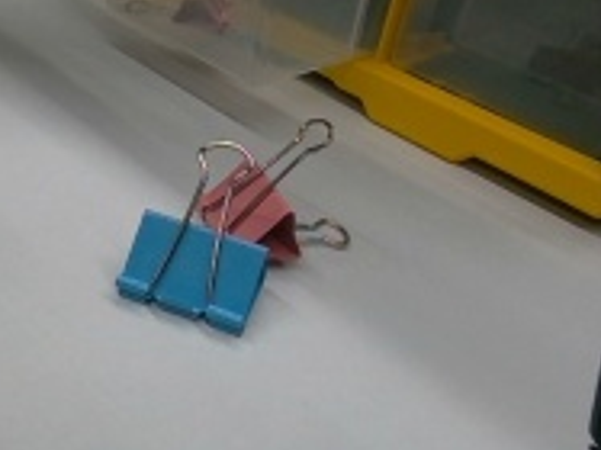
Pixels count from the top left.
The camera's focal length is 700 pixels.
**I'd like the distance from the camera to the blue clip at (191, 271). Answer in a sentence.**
It's about 211 mm away.

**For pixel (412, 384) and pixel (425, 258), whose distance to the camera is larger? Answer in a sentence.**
Pixel (425, 258) is farther.

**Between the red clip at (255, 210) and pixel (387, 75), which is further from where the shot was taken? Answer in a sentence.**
I think pixel (387, 75).

